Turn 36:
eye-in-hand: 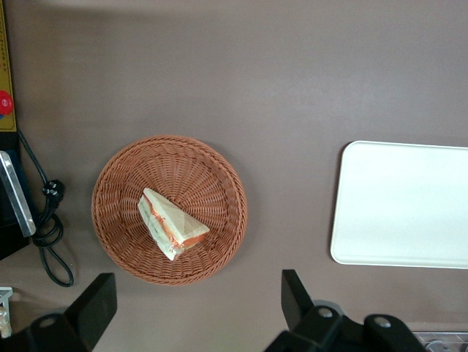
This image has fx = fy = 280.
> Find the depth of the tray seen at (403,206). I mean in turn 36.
60.0 centimeters.
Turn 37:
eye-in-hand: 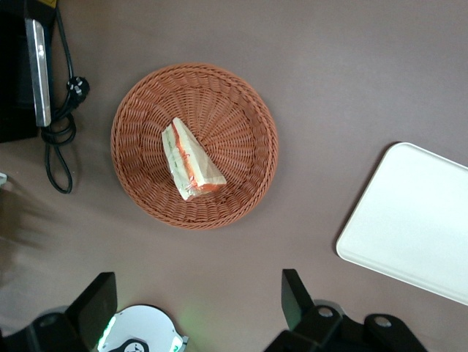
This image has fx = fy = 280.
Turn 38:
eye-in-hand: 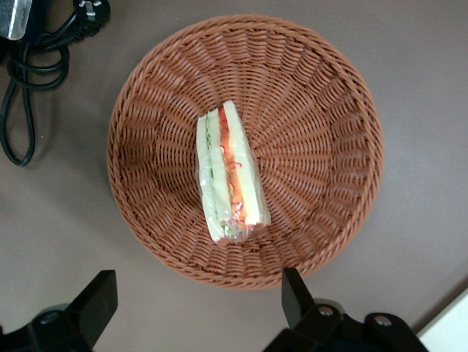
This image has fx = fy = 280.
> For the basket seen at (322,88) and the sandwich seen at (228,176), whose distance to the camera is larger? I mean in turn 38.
The basket.
